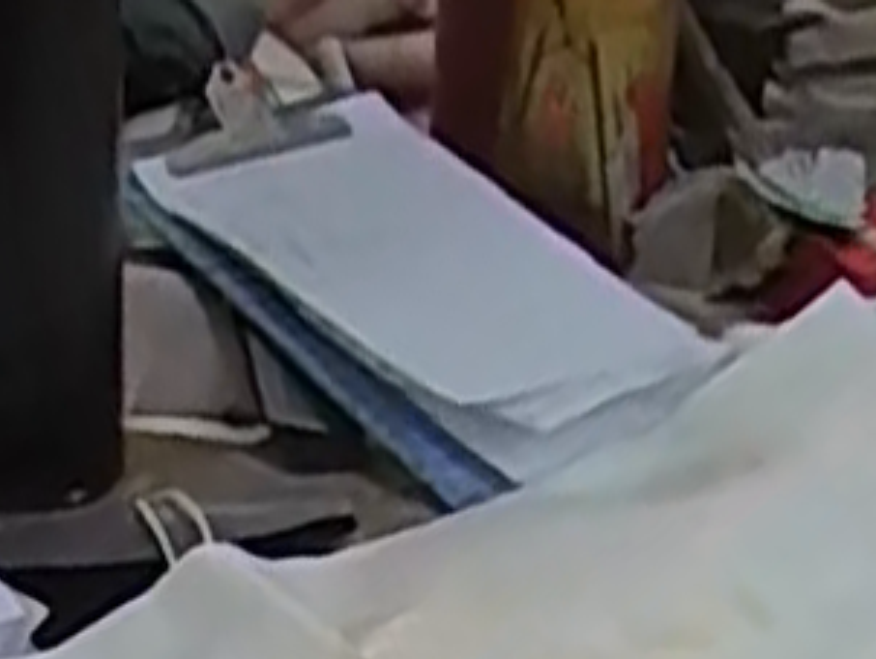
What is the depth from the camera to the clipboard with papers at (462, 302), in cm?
76.5
